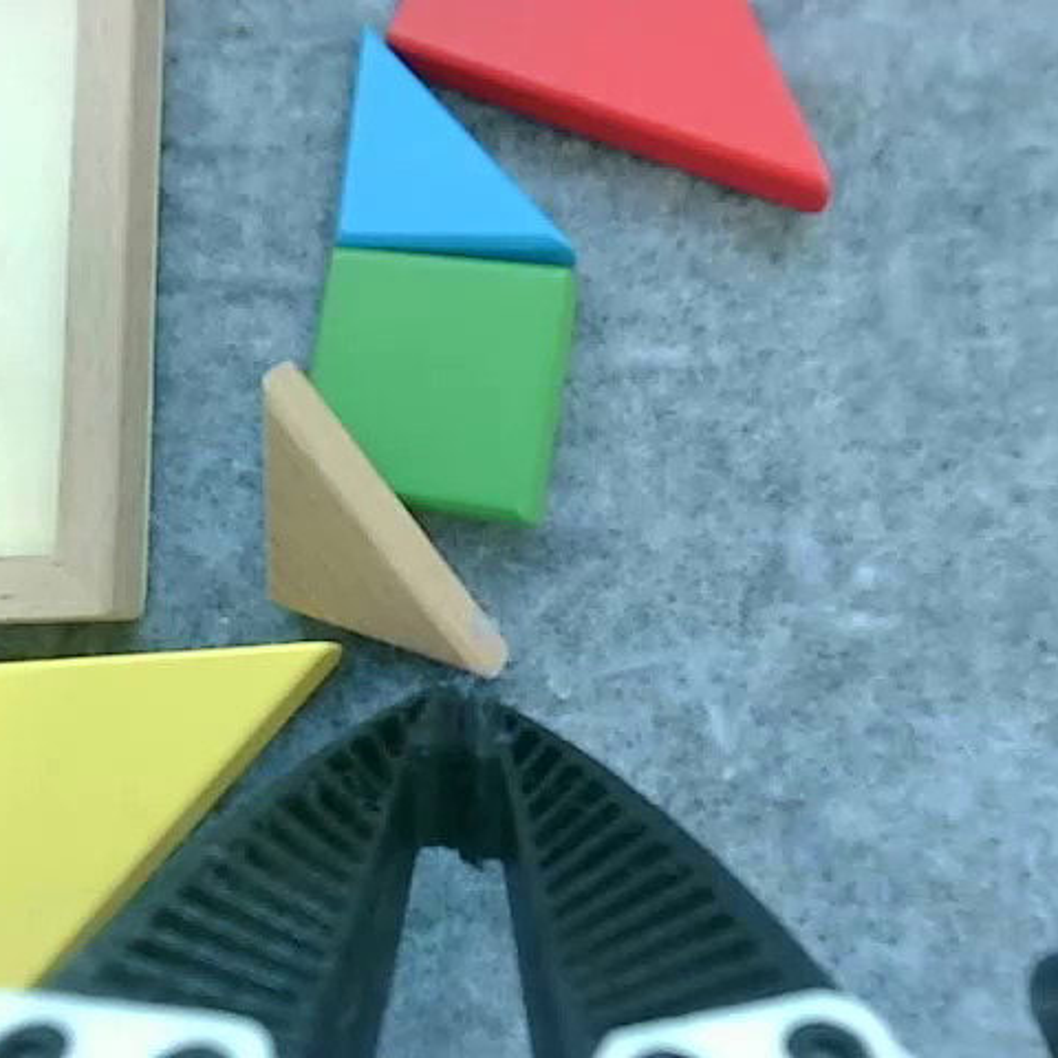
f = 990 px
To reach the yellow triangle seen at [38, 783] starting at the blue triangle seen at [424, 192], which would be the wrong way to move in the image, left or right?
Right
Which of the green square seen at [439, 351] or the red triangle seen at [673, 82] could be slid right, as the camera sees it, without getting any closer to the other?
The red triangle
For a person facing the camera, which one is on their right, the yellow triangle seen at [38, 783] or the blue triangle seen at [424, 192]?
The yellow triangle
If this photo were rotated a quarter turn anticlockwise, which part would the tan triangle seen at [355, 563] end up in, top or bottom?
Bottom
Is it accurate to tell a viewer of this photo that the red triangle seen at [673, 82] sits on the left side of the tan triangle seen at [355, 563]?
No
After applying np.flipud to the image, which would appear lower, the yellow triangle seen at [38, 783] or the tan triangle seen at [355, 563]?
The tan triangle
